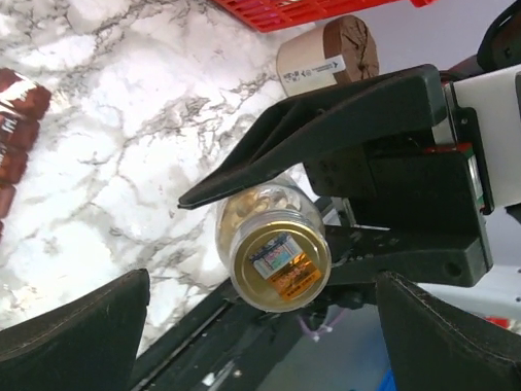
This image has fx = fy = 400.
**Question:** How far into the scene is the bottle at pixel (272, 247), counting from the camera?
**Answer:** 15 cm

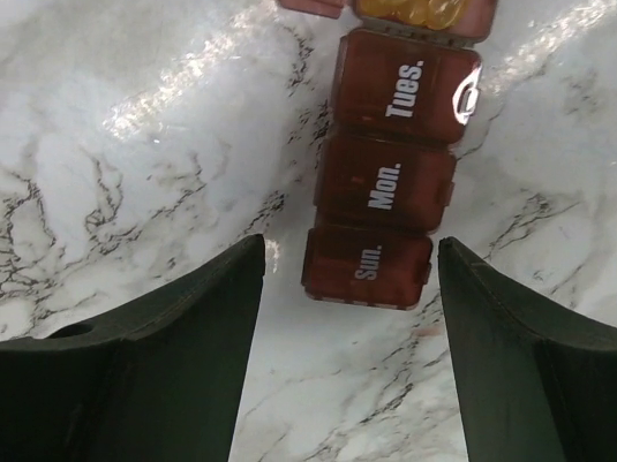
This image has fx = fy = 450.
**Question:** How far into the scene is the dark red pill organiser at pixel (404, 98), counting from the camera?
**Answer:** 12 cm

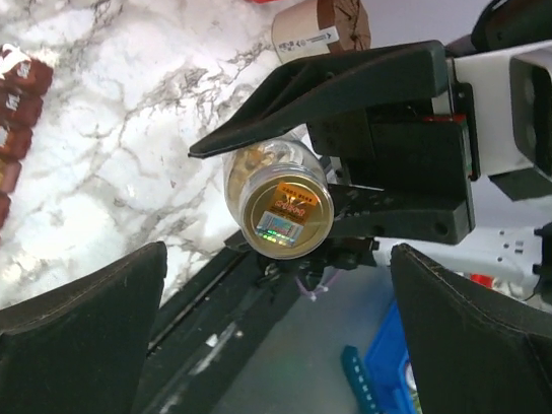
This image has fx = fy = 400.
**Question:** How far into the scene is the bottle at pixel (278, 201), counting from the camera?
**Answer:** 16 cm

